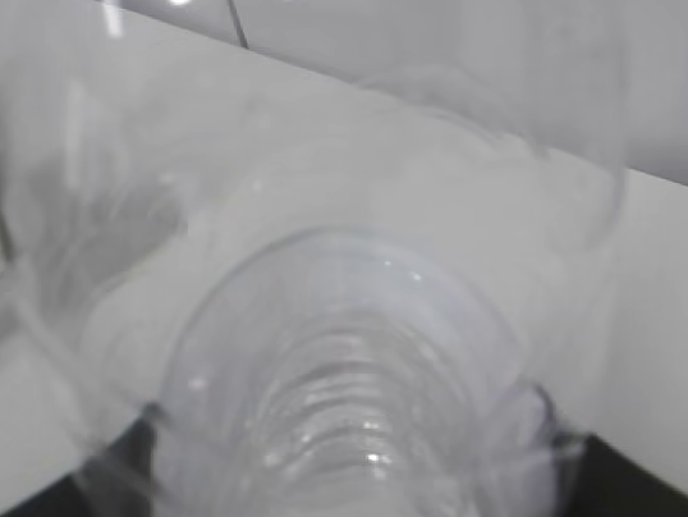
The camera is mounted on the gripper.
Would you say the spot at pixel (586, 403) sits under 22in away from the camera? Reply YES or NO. YES.
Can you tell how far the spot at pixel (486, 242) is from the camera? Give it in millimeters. 320mm.
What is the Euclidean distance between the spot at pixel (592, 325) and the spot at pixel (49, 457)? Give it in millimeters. 256mm.
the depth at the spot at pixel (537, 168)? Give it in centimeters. 34.9cm.
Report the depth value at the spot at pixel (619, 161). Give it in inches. 13.7in.
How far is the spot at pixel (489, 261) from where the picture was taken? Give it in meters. 0.312m.
